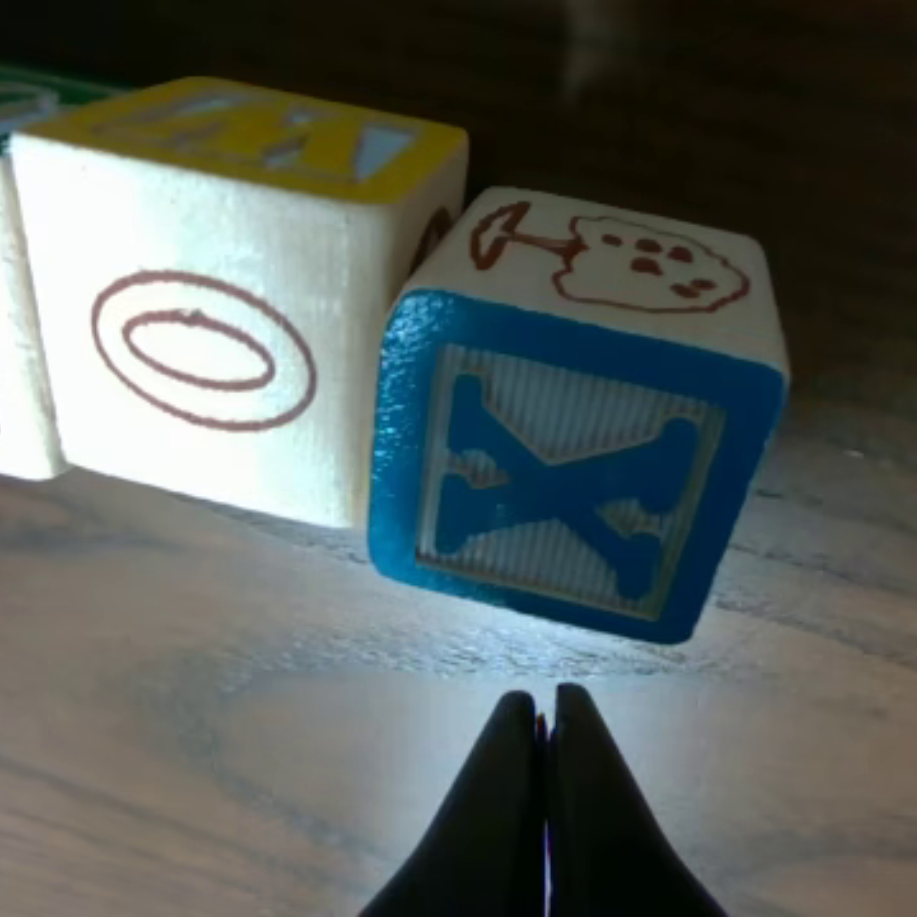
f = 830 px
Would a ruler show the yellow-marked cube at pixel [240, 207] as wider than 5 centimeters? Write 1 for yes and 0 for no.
0
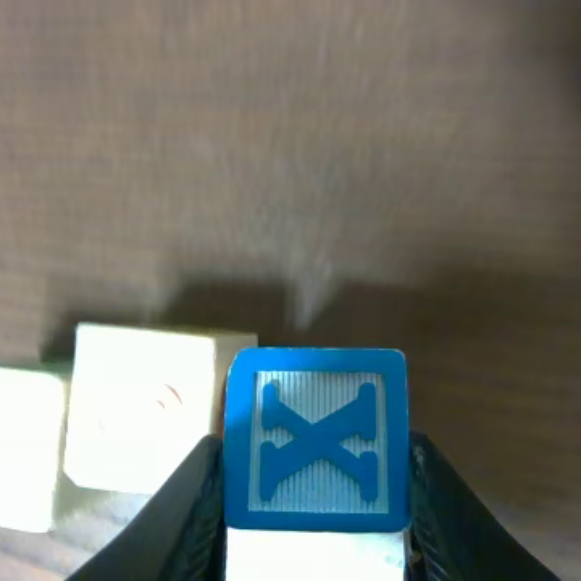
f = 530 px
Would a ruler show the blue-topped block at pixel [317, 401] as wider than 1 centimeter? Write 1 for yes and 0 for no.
1
